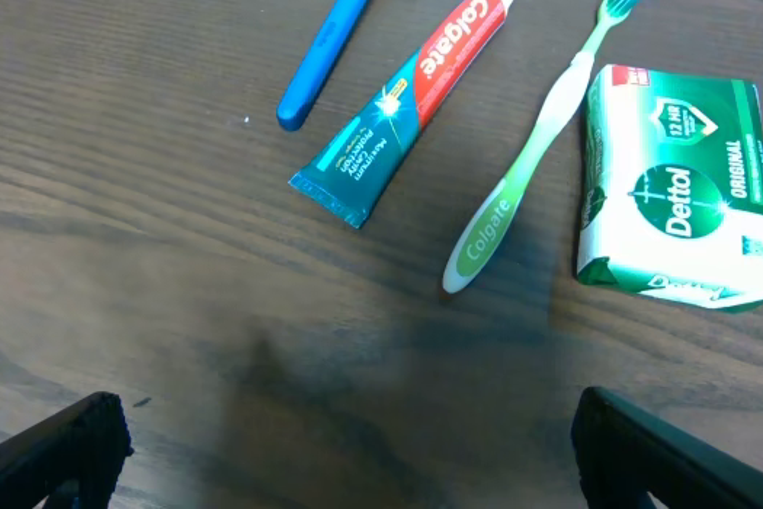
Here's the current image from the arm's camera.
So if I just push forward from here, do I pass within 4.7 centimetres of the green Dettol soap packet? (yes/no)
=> no
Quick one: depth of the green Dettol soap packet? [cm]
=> 15.1
